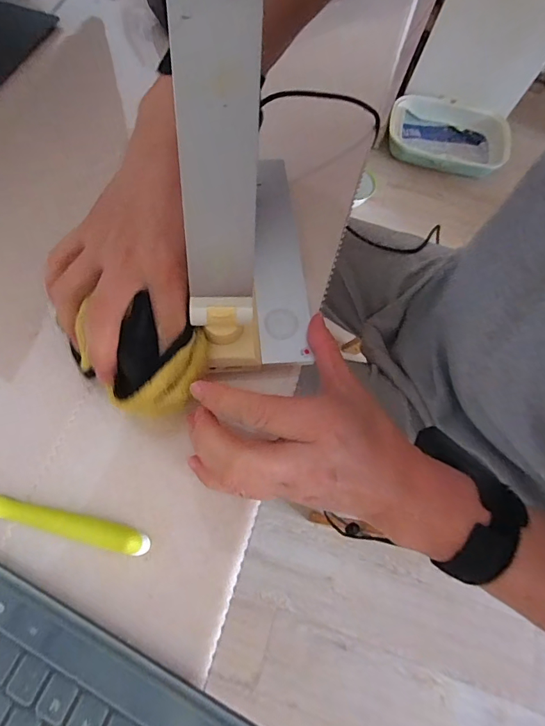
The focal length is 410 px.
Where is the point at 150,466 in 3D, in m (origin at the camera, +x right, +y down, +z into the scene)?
(-0.090, 0.072, 0.302)

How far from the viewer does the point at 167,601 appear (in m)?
0.275

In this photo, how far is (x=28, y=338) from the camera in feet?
1.042

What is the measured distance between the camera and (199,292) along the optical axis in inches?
10.53

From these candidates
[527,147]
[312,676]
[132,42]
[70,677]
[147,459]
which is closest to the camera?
[70,677]

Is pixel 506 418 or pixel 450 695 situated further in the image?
pixel 450 695

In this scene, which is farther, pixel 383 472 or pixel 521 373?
pixel 521 373

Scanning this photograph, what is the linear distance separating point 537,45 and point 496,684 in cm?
172.6

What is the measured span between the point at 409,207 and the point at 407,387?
105.1 cm

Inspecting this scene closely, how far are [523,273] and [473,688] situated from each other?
3.263 feet

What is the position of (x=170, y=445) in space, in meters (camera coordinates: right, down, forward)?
(-0.077, 0.058, 0.309)

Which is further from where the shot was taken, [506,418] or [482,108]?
[482,108]

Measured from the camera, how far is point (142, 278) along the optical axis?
0.854ft

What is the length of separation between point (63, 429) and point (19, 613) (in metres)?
0.110

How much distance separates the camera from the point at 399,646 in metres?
0.964

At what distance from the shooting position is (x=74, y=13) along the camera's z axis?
538 mm

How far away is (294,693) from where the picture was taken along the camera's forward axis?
2.980 feet

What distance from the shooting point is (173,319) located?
10.87 inches

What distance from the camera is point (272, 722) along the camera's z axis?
2.890 ft

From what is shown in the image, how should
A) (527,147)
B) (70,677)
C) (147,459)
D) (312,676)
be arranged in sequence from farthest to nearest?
1. (527,147)
2. (312,676)
3. (147,459)
4. (70,677)

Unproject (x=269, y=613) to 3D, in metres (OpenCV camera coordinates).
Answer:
(-0.012, 0.513, 0.932)

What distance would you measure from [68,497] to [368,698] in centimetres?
91.9

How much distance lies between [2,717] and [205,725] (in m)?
0.104
